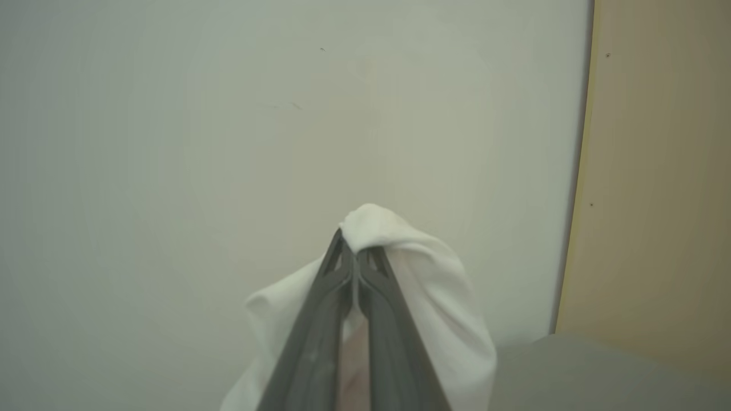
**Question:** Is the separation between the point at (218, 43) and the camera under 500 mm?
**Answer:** Yes

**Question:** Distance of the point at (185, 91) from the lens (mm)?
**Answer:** ~323 mm

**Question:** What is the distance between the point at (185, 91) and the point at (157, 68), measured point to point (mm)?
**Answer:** ~35 mm

